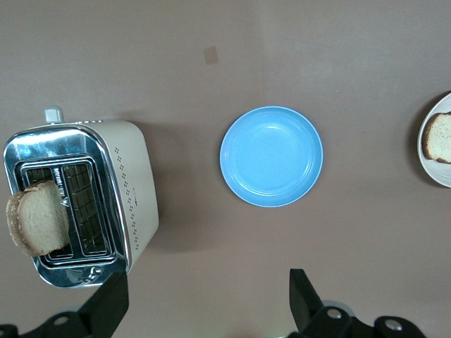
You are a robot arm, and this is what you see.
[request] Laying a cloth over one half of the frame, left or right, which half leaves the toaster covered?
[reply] left
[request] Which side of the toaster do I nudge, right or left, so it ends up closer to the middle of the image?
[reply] left
